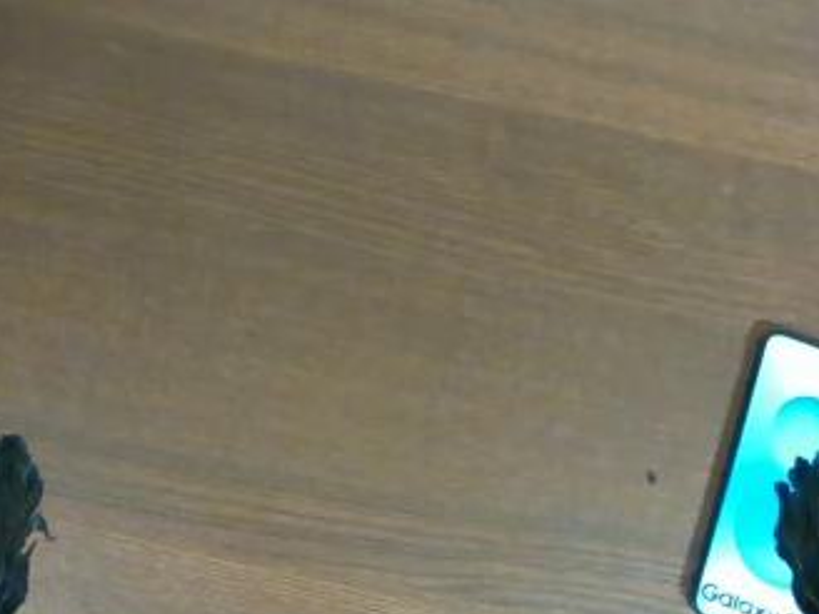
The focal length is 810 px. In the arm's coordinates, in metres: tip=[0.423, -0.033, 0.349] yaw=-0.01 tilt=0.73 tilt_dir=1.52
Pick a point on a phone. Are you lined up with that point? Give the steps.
Phone: at (815, 410)
Where the gripper would land if it went straight down: (394, 445)
Error right in the picture ~ 0.234 m
Error up in the picture ~ 0.021 m
Picture right, in the arm's axes = (cos(yaw), sin(yaw)) = (cos(-0.01), sin(-0.01)) = (1.000, -0.010)
Picture up, in the arm's axes = (-sin(yaw), cos(yaw)) = (0.010, 1.000)
Move = error right * picture right + error up * picture up = 0.234 * (1.000, -0.010) + 0.021 * (0.010, 1.000) = (0.234, 0.019) m
Target = tip + move = (0.423, -0.033) + (0.234, 0.019) = (0.657, -0.014) m
Length of the move = sqrt(0.234**2 + 0.019**2) = 0.235 m
Lined up (within 0.02 m)? 0.235 >= 0.02, so no
